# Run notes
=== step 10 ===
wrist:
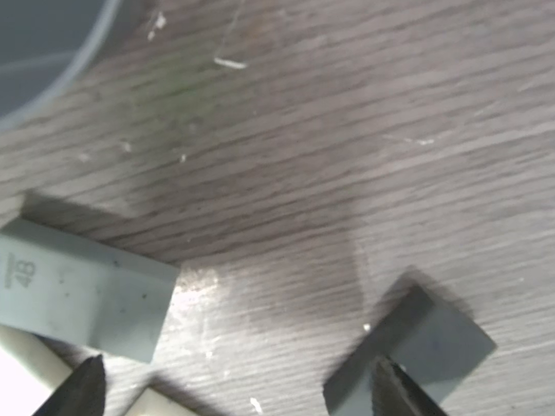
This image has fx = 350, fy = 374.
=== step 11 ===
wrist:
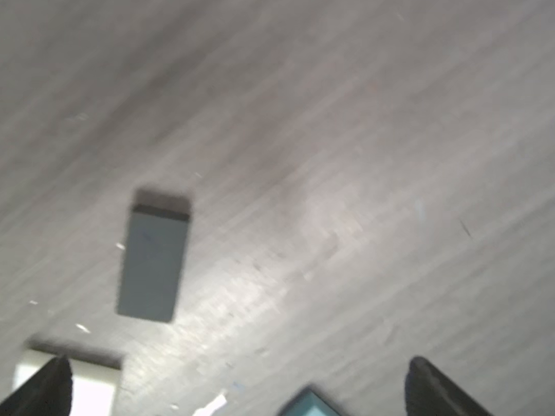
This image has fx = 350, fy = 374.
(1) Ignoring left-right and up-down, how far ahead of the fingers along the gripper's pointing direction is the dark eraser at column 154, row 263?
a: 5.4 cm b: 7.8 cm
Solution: a: 5.4 cm
